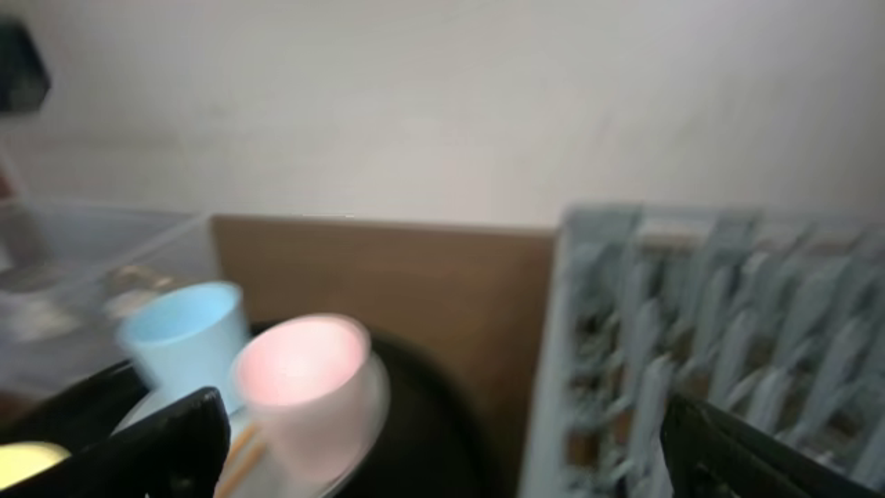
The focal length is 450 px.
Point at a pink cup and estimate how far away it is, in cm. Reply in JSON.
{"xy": [299, 367], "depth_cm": 29.9}
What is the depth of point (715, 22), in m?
0.475
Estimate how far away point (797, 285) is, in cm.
36.9
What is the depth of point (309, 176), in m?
0.685
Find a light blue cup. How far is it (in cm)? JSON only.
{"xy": [180, 353], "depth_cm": 28.9}
